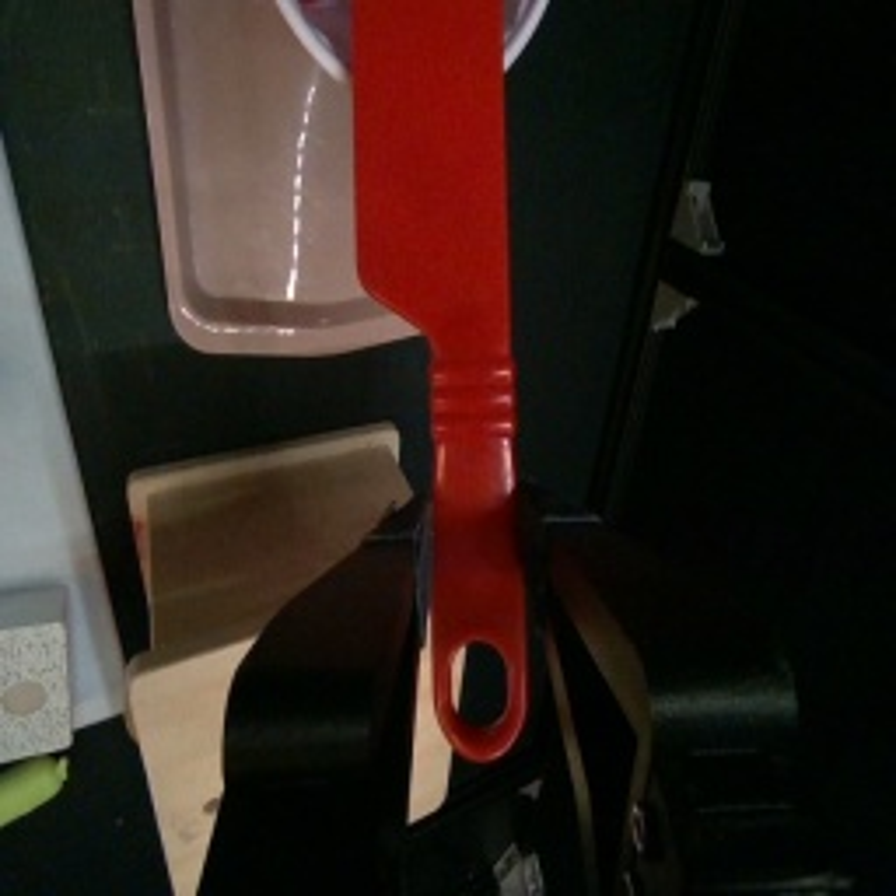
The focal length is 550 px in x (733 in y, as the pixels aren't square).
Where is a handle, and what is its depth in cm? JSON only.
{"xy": [477, 572], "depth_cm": 13.1}
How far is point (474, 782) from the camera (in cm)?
55.4
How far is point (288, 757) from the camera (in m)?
0.07
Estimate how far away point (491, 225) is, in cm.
12.8
